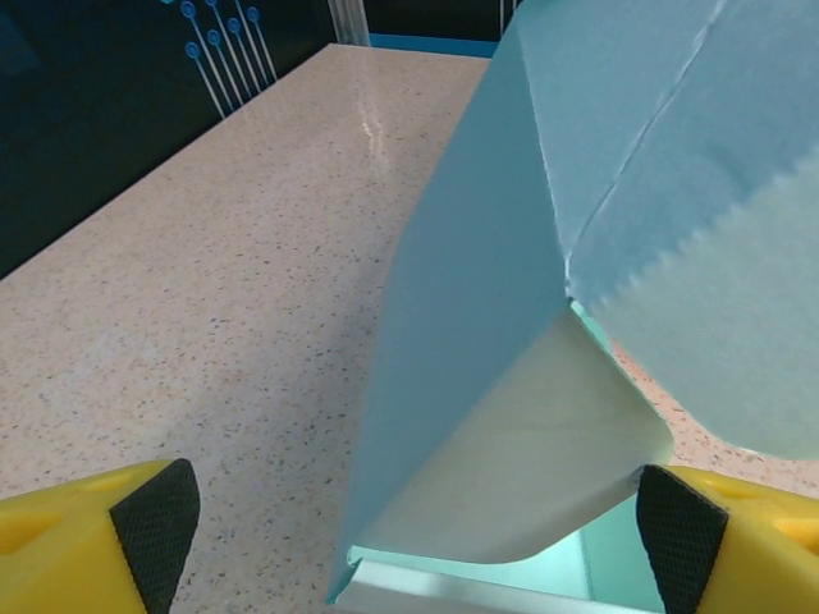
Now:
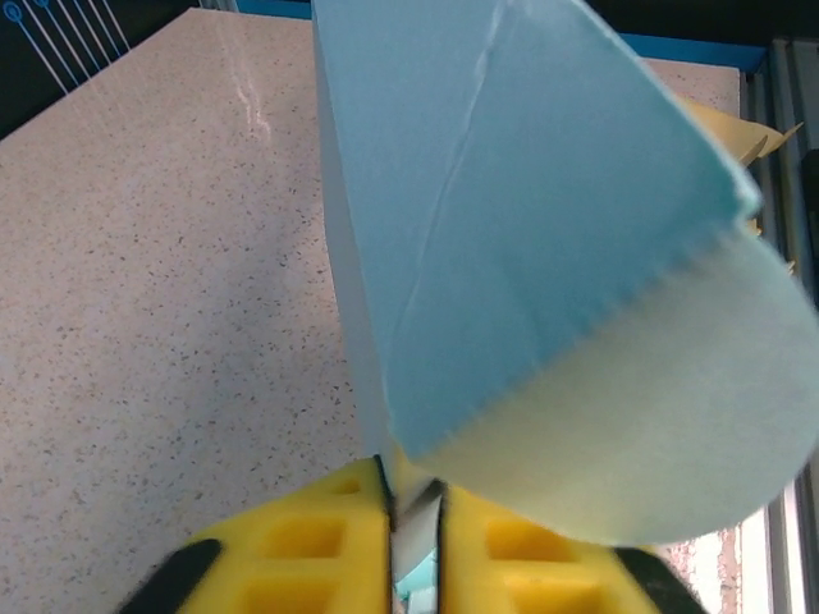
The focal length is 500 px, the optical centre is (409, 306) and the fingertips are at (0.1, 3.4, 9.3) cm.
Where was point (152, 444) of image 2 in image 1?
[289, 429]
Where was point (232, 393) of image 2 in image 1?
[360, 390]
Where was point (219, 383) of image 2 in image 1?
[349, 380]
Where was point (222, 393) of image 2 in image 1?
[351, 390]
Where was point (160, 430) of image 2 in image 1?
[296, 417]
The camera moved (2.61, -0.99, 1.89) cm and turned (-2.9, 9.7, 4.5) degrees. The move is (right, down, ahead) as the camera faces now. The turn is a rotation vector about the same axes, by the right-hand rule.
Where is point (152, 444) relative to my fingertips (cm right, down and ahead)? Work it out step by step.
In image 1: (289, 429)
Lens distortion: small
Corrected for the turn = (289, 429) rotated by (2.9, -9.7, -4.5) degrees = (207, 421)
Shift in x = 207 − 152 = 55 px
Pixels from centre = 207 − 409 = -202 px
Depth = (focal length × move right − pixels from centre × move ahead) / shift = (500 × 2.61 − (-202) × 1.89) / 55 = (1305 − (-381.78)) / 55 = 1686.78 / 55 = 30.7 cm
Right of the camera = (x − centre x) × depth / focal length = (152 − 409) × 30.7 / 500 = -15.8 cm
Down from the camera = (y − centre y) × depth / focal length = (444 − 306) × 30.7 / 500 = 8.5 cm
Offset = (right, down, depth) − fingertips = (-15.8, 8.5, 30.7) − (0.1, 3.4, 9.3) = (-15.9, 5.1, 21.4) cm
Would closing now pinch that exact spot? no
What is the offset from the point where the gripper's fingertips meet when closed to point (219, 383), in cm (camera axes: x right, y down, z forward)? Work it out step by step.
In image 1: (349, 380)
Lens distortion: small
Corrected for the turn = (349, 380) rotated by (2.9, -9.7, -4.5) degrees = (267, 364)
Shift in x = 267 − 219 = 48 px
Pixels from centre = 267 − 409 = -142 px
Depth = (focal length × move right − pixels from centre × move ahead) / shift = (500 × 2.61 − (-142) × 1.89) / 48 = (1305 − (-268.38)) / 48 = 1573.38 / 48 = 32.8 cm
Right of the camera = (x − centre x) × depth / focal length = (219 − 409) × 32.8 / 500 = -12.5 cm
Down from the camera = (y − centre y) × depth / focal length = (383 − 306) × 32.8 / 500 = 5.1 cm
Offset = (right, down, depth) − fingertips = (-12.5, 5.1, 32.8) − (0.1, 3.4, 9.3) = (-12.6, 1.7, 23.5) cm
Would closing now pinch that exact spot? no
